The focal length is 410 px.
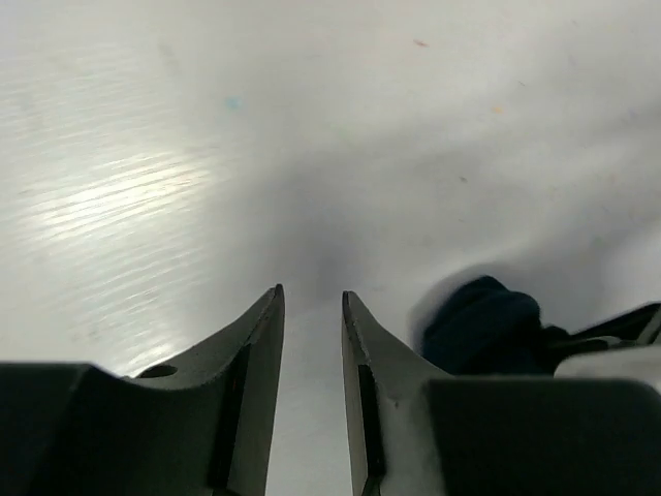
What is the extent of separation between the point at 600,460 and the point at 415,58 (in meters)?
0.216

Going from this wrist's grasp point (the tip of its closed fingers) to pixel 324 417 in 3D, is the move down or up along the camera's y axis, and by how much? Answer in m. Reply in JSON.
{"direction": "down", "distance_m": 0.076}

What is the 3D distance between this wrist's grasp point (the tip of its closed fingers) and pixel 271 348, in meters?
0.039

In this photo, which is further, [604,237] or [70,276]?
[604,237]

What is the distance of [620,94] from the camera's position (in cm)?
24.6

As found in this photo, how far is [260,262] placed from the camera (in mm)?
205

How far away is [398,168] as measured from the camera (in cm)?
21.6

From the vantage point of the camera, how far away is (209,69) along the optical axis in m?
0.187

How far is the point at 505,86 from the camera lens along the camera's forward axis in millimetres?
226

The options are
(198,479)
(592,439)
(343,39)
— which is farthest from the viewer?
(343,39)

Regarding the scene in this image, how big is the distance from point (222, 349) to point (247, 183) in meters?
0.123

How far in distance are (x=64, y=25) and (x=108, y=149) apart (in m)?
0.053

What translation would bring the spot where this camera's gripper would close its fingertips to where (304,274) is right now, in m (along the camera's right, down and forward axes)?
(-0.007, -0.005, 0.062)

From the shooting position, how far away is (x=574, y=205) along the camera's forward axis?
9.80 inches

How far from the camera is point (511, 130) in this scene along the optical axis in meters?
0.231

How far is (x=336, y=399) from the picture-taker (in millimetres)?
226

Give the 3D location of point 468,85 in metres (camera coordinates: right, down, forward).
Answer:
(0.076, -0.091, 0.220)

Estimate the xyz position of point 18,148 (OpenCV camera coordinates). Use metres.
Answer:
(-0.134, -0.044, 0.172)

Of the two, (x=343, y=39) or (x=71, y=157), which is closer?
(x=71, y=157)

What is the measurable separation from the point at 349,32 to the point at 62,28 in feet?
0.420

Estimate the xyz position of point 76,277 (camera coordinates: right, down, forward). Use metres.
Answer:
(-0.116, 0.012, 0.185)

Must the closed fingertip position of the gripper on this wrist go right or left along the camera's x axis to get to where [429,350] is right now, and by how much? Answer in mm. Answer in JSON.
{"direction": "right", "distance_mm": 60}

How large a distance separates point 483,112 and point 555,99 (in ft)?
0.159

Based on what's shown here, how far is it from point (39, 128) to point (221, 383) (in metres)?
0.169

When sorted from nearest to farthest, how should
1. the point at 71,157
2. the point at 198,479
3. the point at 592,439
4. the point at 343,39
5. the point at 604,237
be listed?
the point at 592,439, the point at 198,479, the point at 71,157, the point at 343,39, the point at 604,237

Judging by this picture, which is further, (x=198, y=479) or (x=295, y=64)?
(x=295, y=64)

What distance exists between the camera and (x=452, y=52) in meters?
0.215
